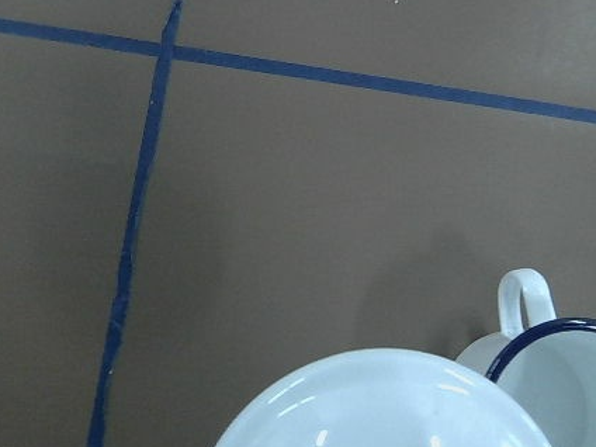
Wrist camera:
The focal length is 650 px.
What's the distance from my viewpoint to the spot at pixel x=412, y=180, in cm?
Estimated at 42.1 cm.
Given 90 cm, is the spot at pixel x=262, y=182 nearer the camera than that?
yes
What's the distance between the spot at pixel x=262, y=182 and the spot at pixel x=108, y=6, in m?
About 0.156 m apart.
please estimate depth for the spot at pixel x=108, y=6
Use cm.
I'd say 43.9 cm.
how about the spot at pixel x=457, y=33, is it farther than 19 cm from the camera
yes
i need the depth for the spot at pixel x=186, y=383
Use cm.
I'd estimate 39.7 cm.
